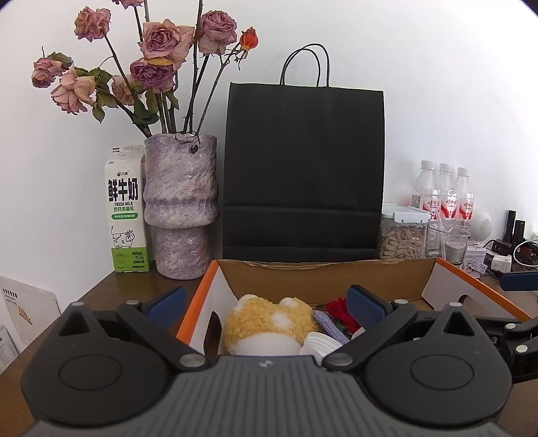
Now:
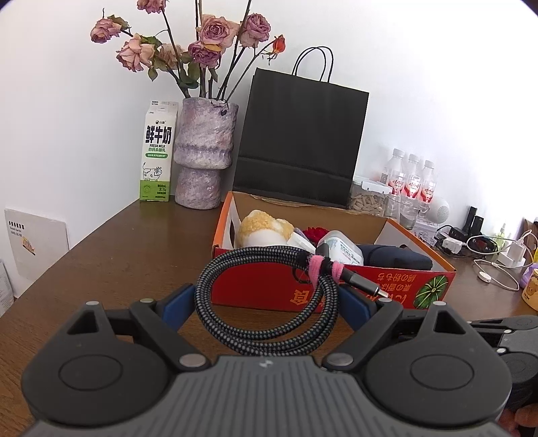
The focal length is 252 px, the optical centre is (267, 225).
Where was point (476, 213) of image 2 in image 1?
[517, 217]
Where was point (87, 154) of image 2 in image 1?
[61, 218]
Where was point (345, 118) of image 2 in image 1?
[359, 131]
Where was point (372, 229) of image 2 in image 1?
[417, 279]
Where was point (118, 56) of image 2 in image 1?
[53, 98]
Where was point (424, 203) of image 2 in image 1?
[464, 222]
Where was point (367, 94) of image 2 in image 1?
[380, 94]
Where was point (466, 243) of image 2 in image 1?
[513, 255]
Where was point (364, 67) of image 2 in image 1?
[367, 65]
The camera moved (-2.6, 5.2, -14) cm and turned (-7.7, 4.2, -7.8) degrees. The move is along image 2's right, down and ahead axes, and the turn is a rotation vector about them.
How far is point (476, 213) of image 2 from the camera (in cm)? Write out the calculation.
In image 1: (517, 217)
Lens distortion: too large to triangulate
Depth by eye ≈ 70.3 cm
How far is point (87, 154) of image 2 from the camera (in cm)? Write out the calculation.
In image 1: (61, 218)
Lens distortion: too large to triangulate
Depth by eye ≈ 57.9 cm
